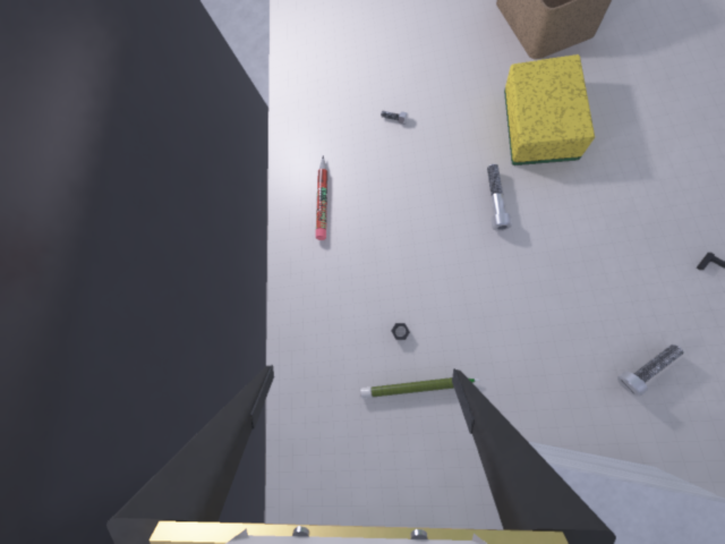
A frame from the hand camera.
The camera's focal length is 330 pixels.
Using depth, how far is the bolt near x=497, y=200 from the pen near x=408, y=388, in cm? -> 20.6 centimetres
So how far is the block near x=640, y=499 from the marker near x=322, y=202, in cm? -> 35.4 centimetres
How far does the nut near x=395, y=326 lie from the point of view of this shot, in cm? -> 32.3 centimetres
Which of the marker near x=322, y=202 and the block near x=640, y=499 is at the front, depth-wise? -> the block
